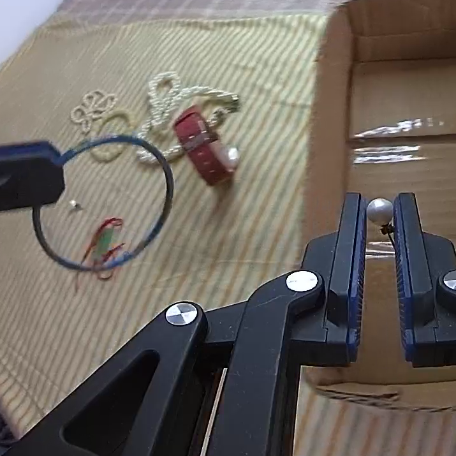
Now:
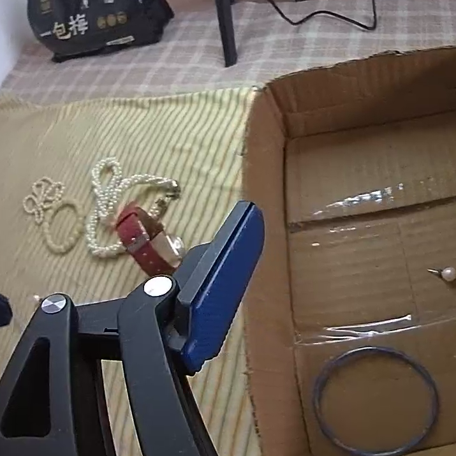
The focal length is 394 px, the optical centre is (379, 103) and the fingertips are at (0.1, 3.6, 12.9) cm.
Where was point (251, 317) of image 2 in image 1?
[309, 224]
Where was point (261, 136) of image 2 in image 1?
[330, 52]
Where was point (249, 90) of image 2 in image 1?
[318, 17]
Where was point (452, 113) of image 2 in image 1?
out of view
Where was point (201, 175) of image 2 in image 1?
[263, 91]
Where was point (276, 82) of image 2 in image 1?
[352, 2]
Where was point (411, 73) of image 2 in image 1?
out of view
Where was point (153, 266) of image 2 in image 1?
[207, 167]
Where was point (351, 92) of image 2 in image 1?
[422, 22]
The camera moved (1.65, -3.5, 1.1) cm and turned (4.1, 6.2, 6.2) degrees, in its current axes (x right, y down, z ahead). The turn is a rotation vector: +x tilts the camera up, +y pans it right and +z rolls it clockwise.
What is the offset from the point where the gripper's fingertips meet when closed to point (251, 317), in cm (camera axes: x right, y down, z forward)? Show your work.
In image 1: (309, 224)
Lens distortion: too large to triangulate
Depth ≈ 16.5 cm
Right of the camera ≈ -6.3 cm
Down from the camera ≈ 10.5 cm
From the fingertips = (right, down, depth) − fingertips = (-6.3, 10.5, 16.5) − (0.1, 3.6, 12.9) = (-6.4, 6.9, 3.6) cm
If I closed now, would that point be between the fingertips? no
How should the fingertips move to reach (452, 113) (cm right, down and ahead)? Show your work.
In image 1: out of view, so can't triangulate
Depth ≈ 31.2 cm
Right of the camera = (x − centre x) × depth ÷ focal length = (452 − 379) × 31.2 ÷ 394 = 5.8 cm
Down from the camera = (y − centre y) × depth ÷ focal length = (113 − 103) × 31.2 ÷ 394 = 0.8 cm
From the fingertips = (right, down, depth) − fingertips = (5.8, 0.8, 31.2) − (0.1, 3.6, 12.9) = (5.7, -2.8, 18.3) cm
If I closed now, would that point be between the fingertips? no
